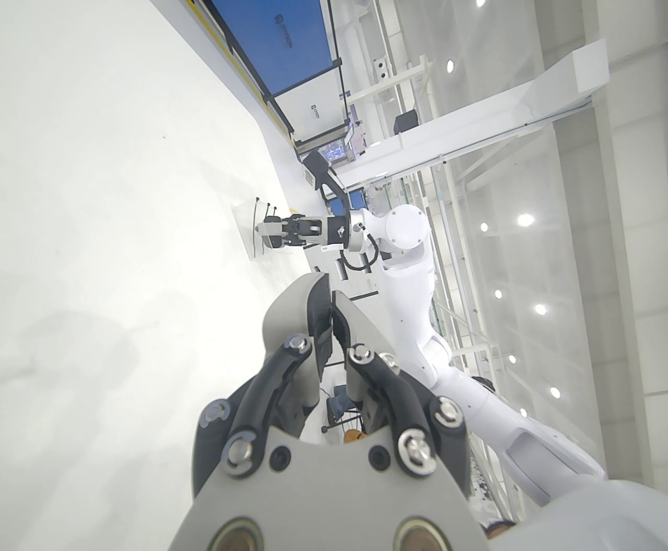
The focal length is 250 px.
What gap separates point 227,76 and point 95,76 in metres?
2.214

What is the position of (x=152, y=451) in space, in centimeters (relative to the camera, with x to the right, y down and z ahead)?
(-13.3, 12.0, 17.3)

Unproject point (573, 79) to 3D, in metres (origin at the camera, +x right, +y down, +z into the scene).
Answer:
(2.045, -1.782, 1.847)

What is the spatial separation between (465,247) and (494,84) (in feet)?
8.013

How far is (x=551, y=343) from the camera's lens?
10.641ft

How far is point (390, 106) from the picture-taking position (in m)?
4.213

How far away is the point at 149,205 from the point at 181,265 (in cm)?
6.4

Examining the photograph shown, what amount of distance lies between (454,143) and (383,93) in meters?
2.173

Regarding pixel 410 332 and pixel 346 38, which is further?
pixel 346 38

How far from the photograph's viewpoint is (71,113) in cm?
17.7

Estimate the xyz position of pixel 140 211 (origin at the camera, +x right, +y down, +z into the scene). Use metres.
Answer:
(-0.179, -0.076, 0.221)

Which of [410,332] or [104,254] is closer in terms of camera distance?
[104,254]

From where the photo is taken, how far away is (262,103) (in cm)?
250.9

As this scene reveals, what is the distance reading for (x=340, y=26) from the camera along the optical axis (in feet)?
11.967

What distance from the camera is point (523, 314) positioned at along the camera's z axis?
11.853 feet

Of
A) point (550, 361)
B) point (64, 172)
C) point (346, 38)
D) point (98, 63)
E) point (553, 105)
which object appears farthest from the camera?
point (346, 38)

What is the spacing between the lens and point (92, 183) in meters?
0.184

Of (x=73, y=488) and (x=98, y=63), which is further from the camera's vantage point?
(x=98, y=63)

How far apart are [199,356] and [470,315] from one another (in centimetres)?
539.7

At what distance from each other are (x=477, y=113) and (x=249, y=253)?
3471 mm

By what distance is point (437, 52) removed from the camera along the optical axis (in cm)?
356.5

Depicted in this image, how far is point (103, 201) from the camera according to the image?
189 mm

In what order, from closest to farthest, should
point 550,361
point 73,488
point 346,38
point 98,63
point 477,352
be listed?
point 73,488 < point 98,63 < point 550,361 < point 346,38 < point 477,352
